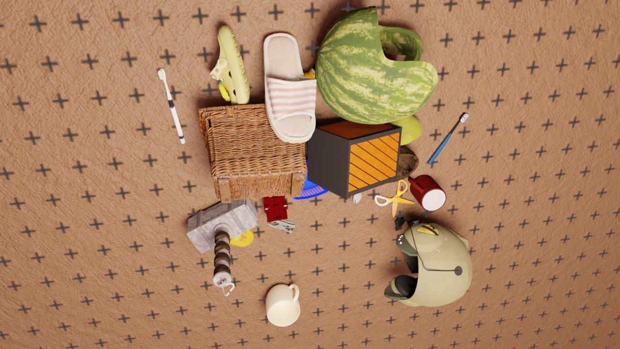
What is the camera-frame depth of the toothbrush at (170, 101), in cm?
104.7
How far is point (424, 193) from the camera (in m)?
1.196
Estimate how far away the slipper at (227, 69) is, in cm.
99.5
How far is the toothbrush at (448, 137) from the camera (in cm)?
121.1
